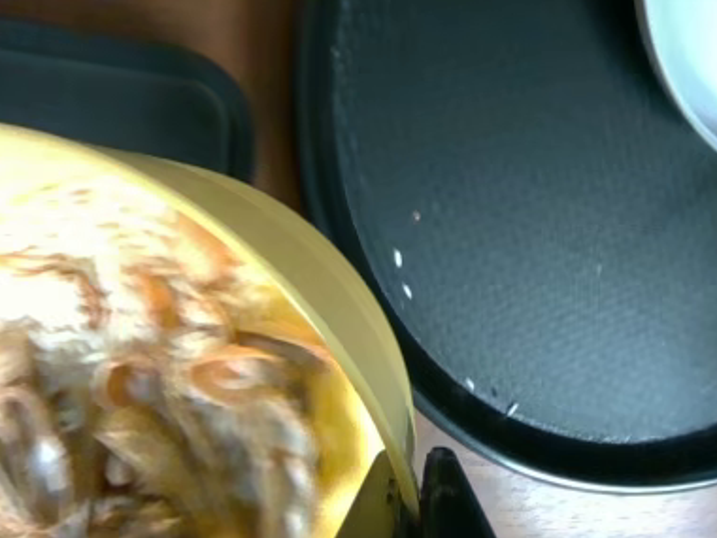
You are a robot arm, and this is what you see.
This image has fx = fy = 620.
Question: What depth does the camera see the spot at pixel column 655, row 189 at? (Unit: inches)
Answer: I'd estimate 9.9 inches.

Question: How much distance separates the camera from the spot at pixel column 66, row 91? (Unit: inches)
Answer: Roughly 8.3 inches from the viewpoint.

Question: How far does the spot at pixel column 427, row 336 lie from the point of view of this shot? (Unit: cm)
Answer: Depth: 25.6 centimetres.

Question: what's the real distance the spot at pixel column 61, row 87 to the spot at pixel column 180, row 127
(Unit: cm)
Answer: It comes to 3.8 centimetres.

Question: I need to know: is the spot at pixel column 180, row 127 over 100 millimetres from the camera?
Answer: yes

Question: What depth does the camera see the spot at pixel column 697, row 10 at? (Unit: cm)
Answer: 22.8 centimetres from the camera.

